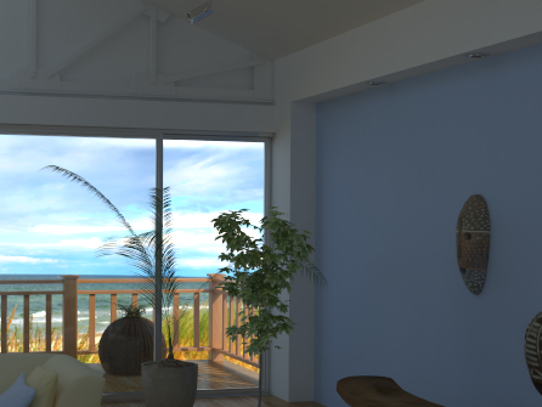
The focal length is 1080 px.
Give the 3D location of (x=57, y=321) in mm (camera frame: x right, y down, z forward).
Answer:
(-1535, 848, 7669)

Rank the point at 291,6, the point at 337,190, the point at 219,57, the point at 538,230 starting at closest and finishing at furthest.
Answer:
1. the point at 538,230
2. the point at 291,6
3. the point at 337,190
4. the point at 219,57

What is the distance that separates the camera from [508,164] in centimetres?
560

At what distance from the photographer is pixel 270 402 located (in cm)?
785

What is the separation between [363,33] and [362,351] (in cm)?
208

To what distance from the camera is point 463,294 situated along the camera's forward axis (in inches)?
236

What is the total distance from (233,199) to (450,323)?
2.55 meters

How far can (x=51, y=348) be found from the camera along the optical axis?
7653mm

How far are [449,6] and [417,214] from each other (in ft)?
4.32

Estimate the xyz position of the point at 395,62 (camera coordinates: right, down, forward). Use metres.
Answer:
(0.72, -0.82, 6.36)

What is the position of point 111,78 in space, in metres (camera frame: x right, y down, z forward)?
(-1.17, -0.92, 7.86)

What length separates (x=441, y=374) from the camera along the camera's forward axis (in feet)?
20.3

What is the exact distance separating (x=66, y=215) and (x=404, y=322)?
260 centimetres

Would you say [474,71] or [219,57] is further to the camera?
[219,57]

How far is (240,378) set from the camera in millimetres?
8200

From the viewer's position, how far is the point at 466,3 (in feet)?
18.5

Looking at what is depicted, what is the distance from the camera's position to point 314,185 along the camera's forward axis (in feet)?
26.2

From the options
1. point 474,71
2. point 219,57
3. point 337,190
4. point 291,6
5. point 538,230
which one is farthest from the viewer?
point 219,57

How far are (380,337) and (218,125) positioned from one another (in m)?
2.12

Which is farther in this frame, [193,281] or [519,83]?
[193,281]

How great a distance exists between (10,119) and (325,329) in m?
2.69

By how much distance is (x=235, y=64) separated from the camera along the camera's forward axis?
320 inches
